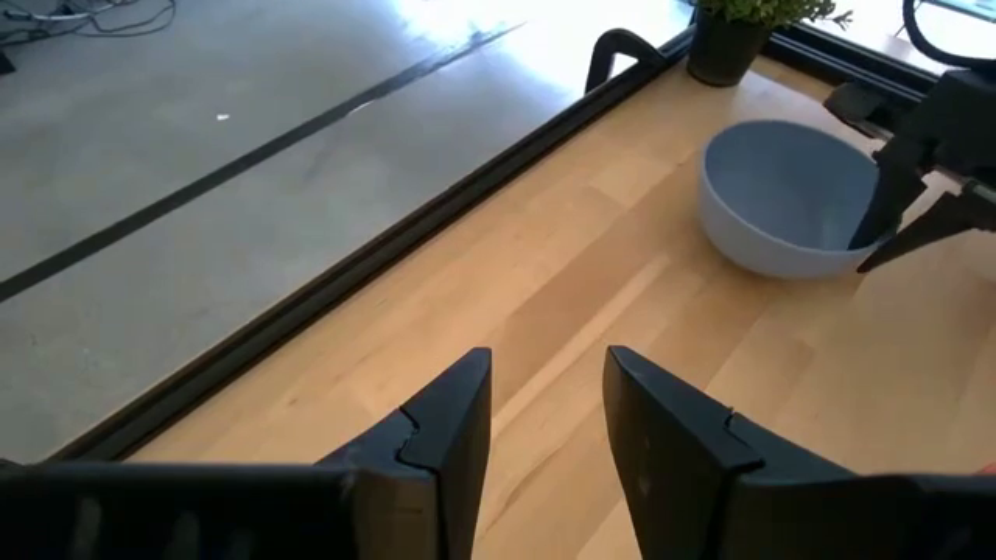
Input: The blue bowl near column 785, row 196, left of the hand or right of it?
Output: right
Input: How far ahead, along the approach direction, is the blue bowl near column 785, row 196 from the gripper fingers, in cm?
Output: 35.3 centimeters
